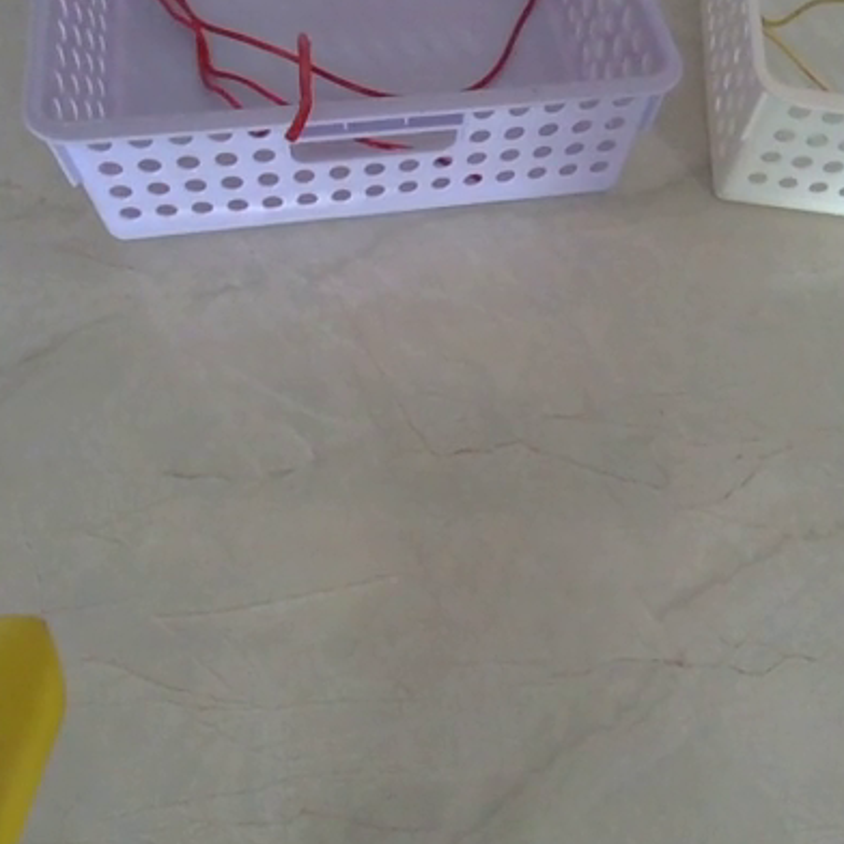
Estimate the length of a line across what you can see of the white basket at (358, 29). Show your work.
Actual span ≈ 25.3 cm
Endpoints: (33, 29), (666, 29)
Apparent span = 666 - 33 = 633 px
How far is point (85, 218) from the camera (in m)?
0.381
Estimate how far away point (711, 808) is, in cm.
28.6
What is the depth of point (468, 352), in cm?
36.4
